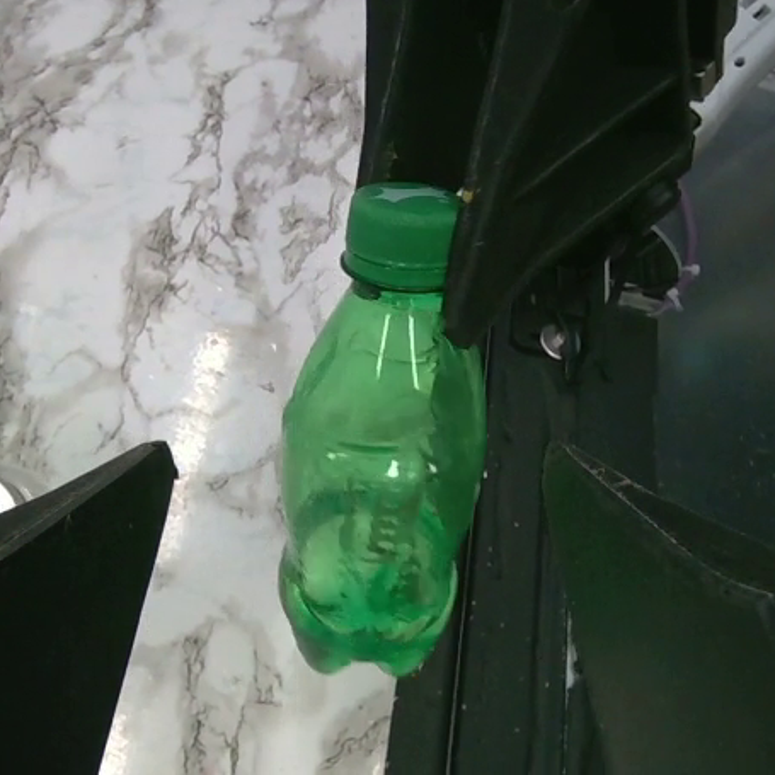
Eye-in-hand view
<question>How far apart sideways are the gripper tips and the green bottle cap, and in what direction, in inches? Answer in JSON. Use signs: + is left.</question>
<answer>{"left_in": -0.4}</answer>
<question>How far must the end effector move forward until its tips are level with the green bottle cap, in inches? Answer in JSON.</question>
<answer>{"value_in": 1.6}</answer>
